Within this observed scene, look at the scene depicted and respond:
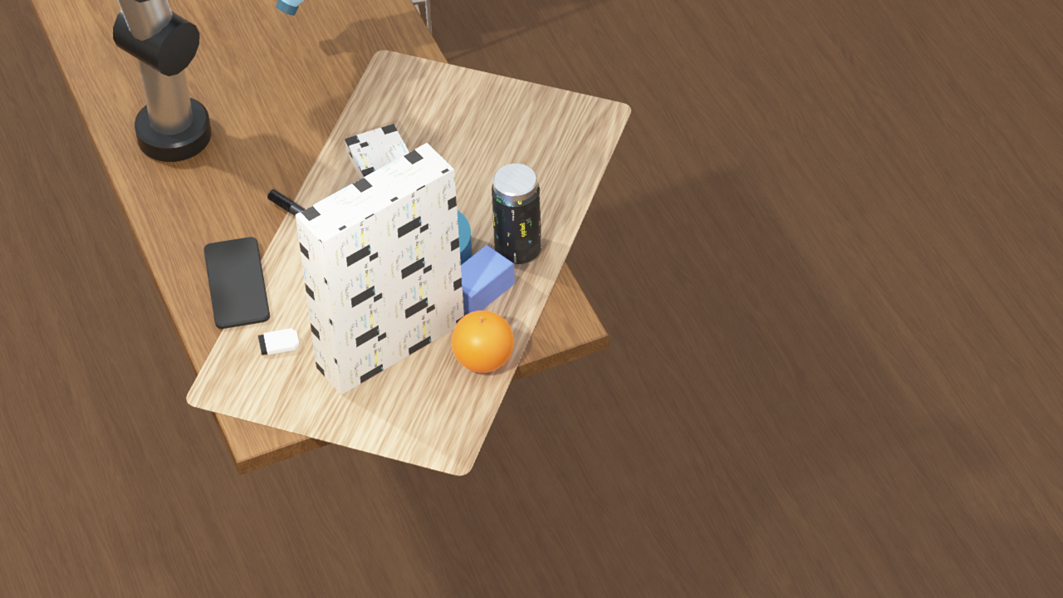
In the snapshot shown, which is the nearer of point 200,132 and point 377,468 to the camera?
point 200,132

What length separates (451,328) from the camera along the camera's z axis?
334.6 cm

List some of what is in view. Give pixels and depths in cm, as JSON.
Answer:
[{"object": "box", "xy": [374, 149], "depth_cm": 353.0}, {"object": "jar", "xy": [516, 213], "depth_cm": 334.2}]

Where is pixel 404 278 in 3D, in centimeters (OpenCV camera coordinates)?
(-15.8, -2.5, 321.4)

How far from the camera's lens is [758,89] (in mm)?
4868

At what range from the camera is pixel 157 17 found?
3.384 m

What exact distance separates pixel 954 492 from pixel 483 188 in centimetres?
114.8

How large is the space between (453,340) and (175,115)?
0.550m

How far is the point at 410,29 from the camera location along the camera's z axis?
146.69 inches

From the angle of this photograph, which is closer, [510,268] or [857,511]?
[510,268]

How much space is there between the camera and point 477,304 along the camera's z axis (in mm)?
3352

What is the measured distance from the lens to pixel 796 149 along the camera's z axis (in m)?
4.763

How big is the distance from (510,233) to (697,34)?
168.8 cm

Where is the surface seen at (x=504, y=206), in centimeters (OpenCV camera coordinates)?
(-3.5, -11.9, 333.6)

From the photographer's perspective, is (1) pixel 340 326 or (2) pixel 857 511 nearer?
(1) pixel 340 326

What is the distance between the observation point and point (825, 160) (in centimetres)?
474.2

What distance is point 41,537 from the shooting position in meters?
4.227

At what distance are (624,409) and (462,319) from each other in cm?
113.2
